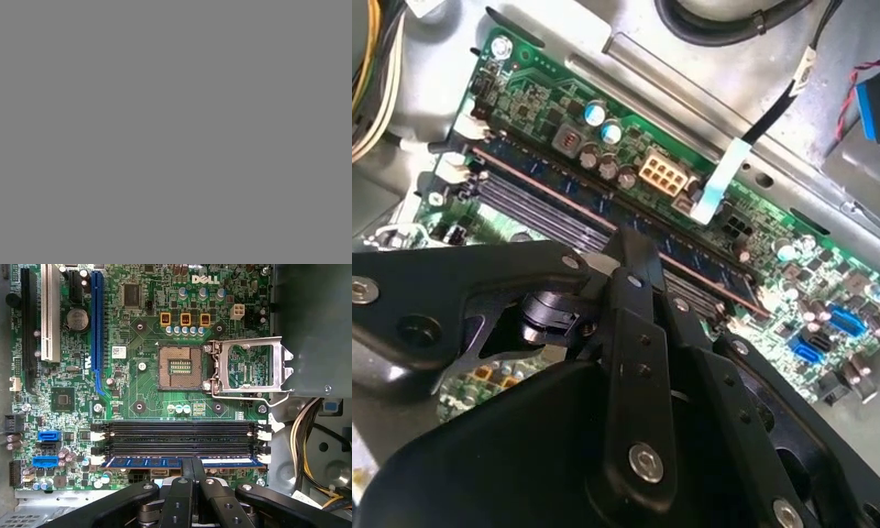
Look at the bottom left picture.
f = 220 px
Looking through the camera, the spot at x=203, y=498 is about 10.3 cm away.
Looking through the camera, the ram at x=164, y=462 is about 18.7 cm away.
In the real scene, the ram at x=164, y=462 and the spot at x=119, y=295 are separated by 15.8 cm, point to point.
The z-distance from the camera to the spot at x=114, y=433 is 19.9 cm.
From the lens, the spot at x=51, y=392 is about 20.2 cm away.
